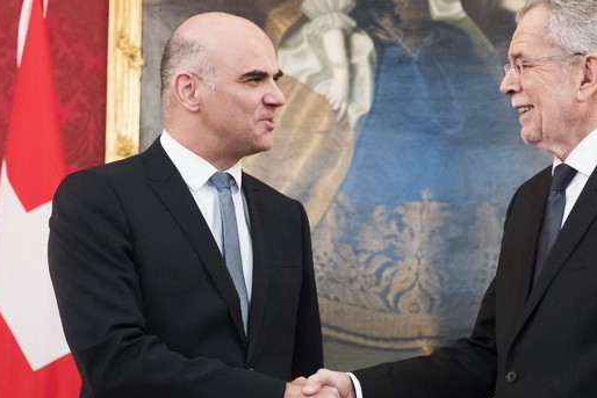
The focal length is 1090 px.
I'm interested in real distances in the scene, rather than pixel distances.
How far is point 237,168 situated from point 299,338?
1.56 feet

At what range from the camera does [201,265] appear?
8.41 ft

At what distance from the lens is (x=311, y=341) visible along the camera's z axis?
292cm

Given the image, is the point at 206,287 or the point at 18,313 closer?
the point at 206,287

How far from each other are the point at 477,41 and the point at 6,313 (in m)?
2.20

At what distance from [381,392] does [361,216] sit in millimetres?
1628

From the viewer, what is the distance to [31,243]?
4.15 metres

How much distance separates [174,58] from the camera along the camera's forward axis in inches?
114

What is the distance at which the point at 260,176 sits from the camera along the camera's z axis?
4595 millimetres

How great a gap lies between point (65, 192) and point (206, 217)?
340 millimetres

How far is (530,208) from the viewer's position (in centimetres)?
276

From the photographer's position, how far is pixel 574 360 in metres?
2.38

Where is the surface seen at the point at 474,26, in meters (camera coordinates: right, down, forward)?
(0.75, -0.74, 4.62)

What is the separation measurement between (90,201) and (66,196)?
64mm

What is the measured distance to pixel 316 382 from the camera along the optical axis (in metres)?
2.73

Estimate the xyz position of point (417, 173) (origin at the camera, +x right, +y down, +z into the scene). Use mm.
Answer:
(502, -107, 4580)

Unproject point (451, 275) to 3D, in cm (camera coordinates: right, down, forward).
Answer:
(64, 32, 453)

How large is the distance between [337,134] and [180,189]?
6.58ft

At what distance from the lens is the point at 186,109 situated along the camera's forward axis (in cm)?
281

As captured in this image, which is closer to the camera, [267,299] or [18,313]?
[267,299]
